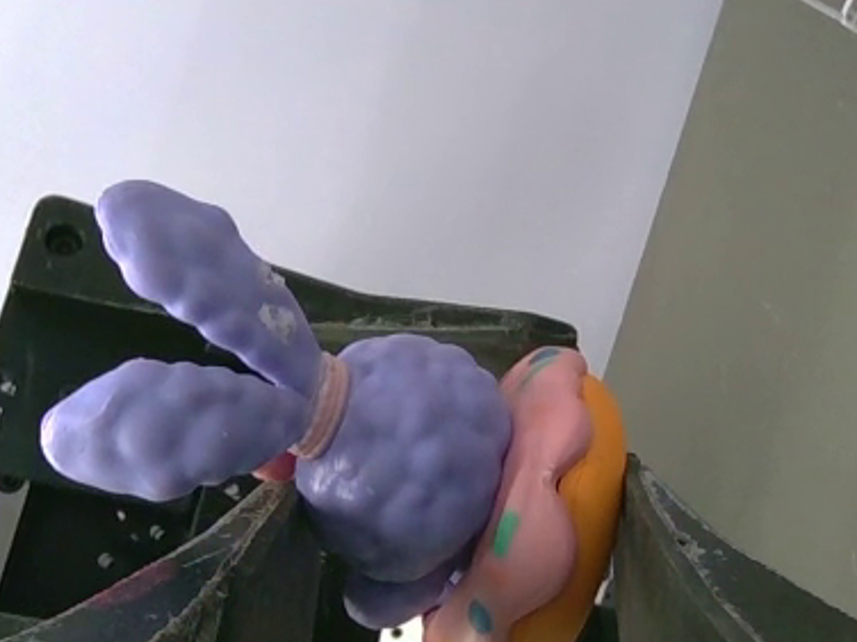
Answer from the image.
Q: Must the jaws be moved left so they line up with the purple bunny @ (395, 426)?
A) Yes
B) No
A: A) Yes
